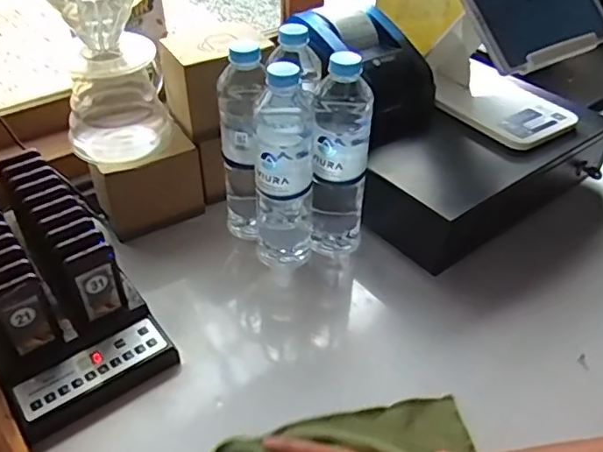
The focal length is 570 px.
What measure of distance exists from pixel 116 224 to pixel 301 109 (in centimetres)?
28.2

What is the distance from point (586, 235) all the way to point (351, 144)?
0.342m

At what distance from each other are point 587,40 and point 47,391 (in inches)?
27.61

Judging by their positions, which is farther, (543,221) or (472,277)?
(543,221)

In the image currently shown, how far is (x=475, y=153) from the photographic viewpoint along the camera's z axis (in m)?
0.682

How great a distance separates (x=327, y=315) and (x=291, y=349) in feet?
0.212

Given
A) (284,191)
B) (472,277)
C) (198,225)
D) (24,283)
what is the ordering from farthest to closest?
(198,225) → (472,277) → (284,191) → (24,283)

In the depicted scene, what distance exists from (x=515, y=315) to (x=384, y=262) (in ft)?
0.508

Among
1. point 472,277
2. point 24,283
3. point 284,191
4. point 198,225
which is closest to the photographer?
point 24,283

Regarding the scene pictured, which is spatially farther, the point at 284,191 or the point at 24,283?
the point at 284,191

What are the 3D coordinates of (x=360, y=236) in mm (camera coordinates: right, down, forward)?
(72, 13, 697)

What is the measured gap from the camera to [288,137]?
1.932 feet

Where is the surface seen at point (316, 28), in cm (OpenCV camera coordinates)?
(1.9, -24.2, 69.9)

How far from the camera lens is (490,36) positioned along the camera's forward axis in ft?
2.054

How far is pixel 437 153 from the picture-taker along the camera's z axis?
0.683 metres

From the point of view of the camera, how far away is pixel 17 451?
1.502 ft

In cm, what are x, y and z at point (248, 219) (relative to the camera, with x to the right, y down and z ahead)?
(-6.5, -0.8, 69.3)

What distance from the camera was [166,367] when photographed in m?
0.549

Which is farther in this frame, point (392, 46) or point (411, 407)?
point (392, 46)

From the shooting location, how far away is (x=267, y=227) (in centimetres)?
67.7

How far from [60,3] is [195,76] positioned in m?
0.172

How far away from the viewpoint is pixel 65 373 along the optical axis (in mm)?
522

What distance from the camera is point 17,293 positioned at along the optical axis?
1.590 ft
